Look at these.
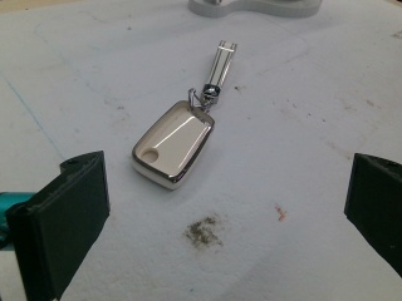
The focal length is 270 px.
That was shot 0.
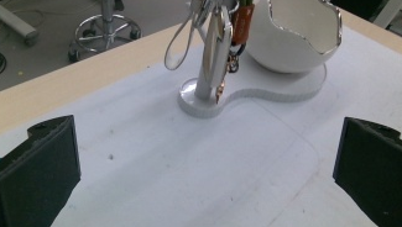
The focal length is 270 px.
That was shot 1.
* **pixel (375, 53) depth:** 48 centimetres
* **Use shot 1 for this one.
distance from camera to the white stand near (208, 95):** 32 centimetres
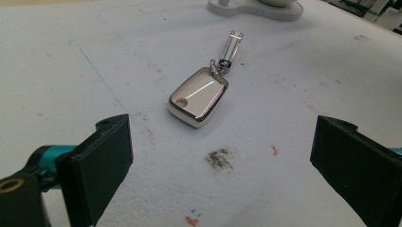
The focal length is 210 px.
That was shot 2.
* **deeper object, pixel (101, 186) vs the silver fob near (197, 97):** the silver fob near (197, 97)
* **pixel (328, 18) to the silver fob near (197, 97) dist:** 49 centimetres
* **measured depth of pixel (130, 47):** 26 centimetres
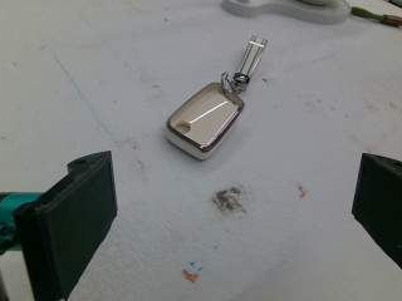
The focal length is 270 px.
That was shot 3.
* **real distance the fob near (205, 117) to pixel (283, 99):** 10 centimetres
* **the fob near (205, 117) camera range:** 21 centimetres
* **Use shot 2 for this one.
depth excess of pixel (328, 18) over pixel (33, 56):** 28 centimetres
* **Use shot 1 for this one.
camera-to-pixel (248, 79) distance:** 36 centimetres
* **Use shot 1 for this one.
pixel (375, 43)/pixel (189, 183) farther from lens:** pixel (375, 43)
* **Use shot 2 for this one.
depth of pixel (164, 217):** 14 centimetres
